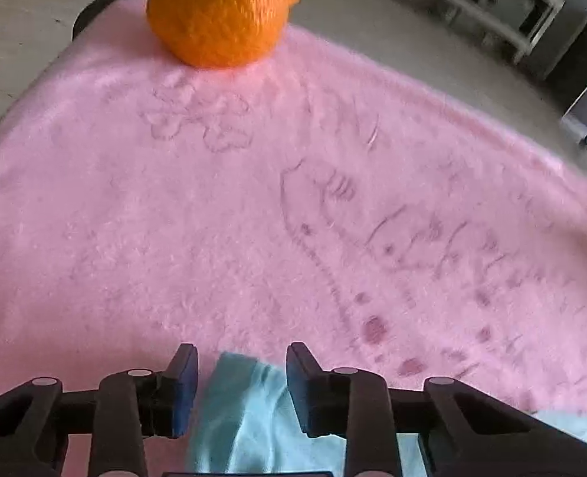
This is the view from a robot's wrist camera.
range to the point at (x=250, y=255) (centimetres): 20.8
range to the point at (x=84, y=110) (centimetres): 22.2
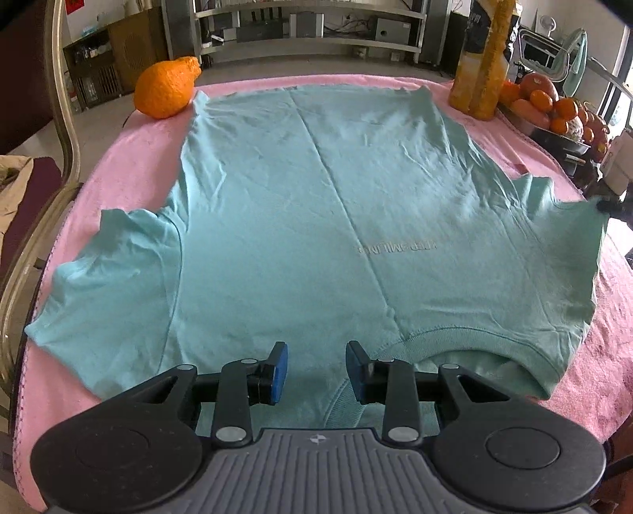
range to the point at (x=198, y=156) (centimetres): 27.7
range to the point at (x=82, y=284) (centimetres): 17.9
